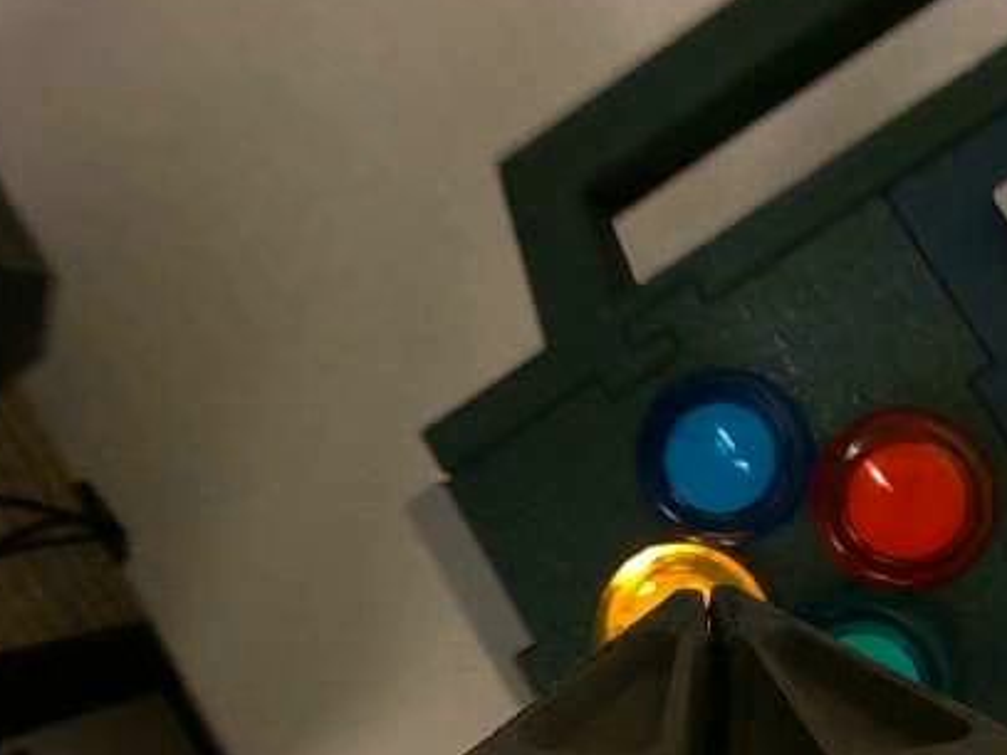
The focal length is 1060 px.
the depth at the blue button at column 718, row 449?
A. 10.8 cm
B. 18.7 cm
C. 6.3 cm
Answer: B.
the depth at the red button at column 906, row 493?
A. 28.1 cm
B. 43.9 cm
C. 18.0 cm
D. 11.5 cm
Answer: C.
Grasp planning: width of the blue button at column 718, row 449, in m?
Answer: 0.020 m
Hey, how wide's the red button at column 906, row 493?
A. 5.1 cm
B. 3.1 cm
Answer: B.
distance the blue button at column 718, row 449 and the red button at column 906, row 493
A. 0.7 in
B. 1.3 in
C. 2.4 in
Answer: B.
